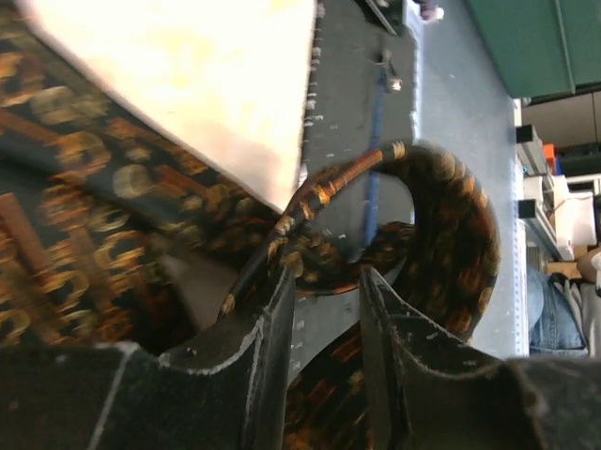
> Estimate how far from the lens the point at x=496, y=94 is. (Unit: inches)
About 20.9 inches.
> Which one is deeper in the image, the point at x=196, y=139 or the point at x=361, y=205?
The point at x=361, y=205.
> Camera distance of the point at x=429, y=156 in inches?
About 5.2 inches.
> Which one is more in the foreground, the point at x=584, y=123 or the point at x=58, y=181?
The point at x=58, y=181.
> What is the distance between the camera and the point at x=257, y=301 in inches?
About 4.3 inches.
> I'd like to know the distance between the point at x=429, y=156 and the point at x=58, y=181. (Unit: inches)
About 4.3 inches.
